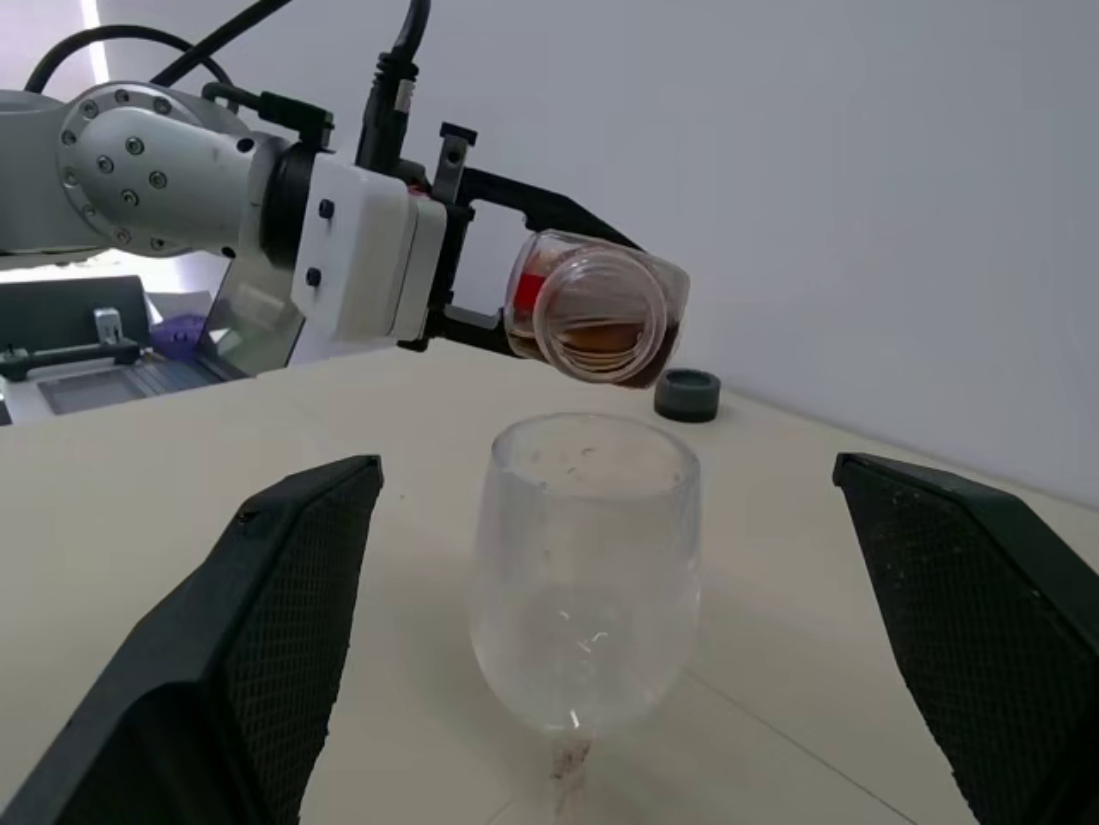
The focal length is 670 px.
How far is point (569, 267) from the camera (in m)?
0.21
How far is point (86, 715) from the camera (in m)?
0.06
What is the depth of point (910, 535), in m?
0.08
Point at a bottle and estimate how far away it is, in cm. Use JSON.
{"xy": [593, 308], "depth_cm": 21.3}
